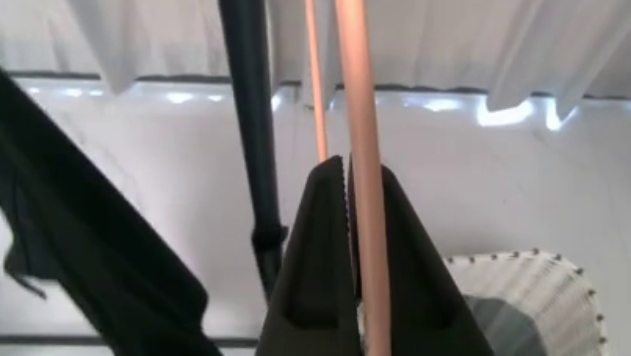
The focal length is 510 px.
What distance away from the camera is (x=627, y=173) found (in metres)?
1.302

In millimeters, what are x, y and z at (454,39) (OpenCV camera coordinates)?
(340, -335, 1251)

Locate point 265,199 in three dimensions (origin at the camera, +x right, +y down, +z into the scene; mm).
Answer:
(-38, 17, 383)

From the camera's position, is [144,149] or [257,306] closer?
[257,306]

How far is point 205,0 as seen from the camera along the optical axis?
120.7cm

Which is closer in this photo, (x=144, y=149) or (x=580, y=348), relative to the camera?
(x=580, y=348)

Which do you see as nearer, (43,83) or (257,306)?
(257,306)

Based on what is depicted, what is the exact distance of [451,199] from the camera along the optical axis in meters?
1.253

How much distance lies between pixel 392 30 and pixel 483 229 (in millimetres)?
525

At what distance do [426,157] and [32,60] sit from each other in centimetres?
108.3

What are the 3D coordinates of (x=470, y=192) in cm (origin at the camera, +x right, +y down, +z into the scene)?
(38.3, 3.6, 126.4)

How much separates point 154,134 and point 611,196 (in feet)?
3.831

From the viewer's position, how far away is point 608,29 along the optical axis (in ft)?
3.731

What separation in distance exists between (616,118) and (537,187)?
0.330 m

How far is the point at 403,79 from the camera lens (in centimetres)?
135.9

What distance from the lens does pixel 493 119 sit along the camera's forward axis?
4.469 ft

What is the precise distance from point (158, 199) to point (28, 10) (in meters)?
0.574

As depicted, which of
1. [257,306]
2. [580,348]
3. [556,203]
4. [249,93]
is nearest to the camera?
[249,93]

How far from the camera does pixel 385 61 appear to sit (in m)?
1.315

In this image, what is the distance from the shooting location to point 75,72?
1375 mm

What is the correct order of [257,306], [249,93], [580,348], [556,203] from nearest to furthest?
[249,93] → [580,348] → [257,306] → [556,203]

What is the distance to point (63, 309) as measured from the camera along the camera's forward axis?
3.559ft

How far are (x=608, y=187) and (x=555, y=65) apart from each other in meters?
0.335
